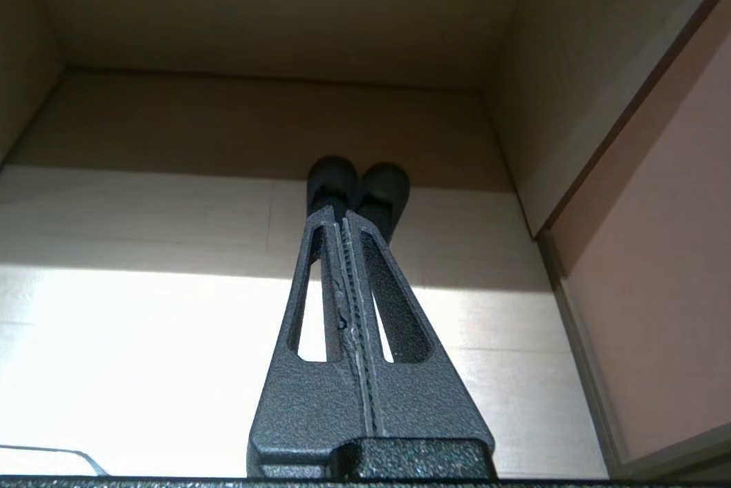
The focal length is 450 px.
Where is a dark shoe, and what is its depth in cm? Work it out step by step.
Pixel: (332, 181)
Opposite edges: (307, 182), (354, 192)
Size in pixels = sqrt((354 - 307)^2 + (192 - 182)^2) = 48 px
True size: about 10.3 cm
Depth = focal length * true size / size in pixels = 450 * 10.3 / 48 = 96.6 cm
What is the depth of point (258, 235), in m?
0.903
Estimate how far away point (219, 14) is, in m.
1.089
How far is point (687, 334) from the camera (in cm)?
55.9
